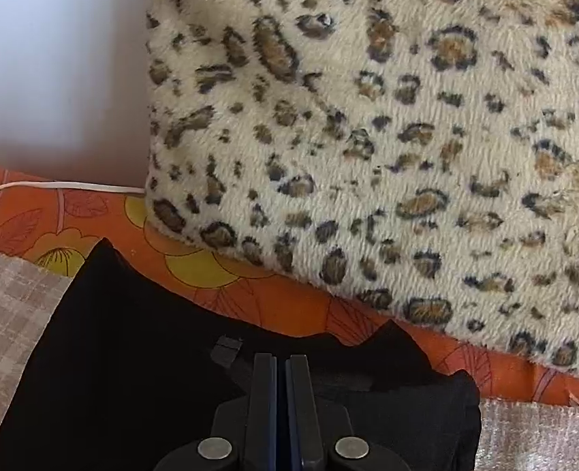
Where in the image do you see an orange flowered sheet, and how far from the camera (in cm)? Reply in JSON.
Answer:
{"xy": [105, 225], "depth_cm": 28.5}

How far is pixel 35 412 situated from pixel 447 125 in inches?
9.60

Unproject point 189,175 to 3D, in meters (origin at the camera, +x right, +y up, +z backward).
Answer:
(-0.058, 0.035, -0.239)

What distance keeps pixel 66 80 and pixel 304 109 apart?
28.7 centimetres

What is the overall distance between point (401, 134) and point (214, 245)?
0.128 m

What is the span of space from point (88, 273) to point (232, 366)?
95 millimetres

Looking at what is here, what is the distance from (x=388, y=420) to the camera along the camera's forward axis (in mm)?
161

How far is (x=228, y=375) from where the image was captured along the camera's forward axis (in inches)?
7.82

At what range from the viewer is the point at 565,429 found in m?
0.177

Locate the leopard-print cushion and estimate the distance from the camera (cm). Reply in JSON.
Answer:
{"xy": [473, 89], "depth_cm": 17.0}

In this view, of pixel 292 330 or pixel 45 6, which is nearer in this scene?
pixel 292 330

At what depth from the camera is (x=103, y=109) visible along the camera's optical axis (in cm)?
36.5

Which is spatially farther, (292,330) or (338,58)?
(292,330)

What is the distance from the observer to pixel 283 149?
216 millimetres

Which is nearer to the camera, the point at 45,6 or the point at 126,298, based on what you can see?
the point at 126,298

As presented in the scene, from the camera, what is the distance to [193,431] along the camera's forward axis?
176 millimetres

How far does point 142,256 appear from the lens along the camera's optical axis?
0.266m

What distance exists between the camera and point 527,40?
150mm

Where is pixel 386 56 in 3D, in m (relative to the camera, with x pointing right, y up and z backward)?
(0.044, 0.081, -0.175)
